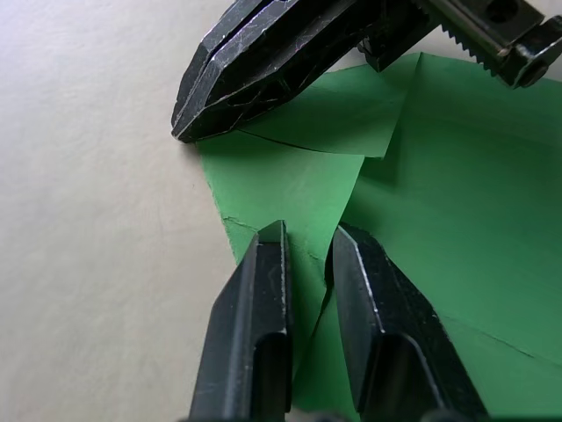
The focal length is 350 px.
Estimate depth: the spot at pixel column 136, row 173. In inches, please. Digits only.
4.6
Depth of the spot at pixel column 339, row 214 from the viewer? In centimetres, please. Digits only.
10.3
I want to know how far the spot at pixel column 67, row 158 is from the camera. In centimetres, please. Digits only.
11.9
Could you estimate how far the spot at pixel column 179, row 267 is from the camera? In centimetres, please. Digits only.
10.2
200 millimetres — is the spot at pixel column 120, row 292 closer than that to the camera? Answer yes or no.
Yes
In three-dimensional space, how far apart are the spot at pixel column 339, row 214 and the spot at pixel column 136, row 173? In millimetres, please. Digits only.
69
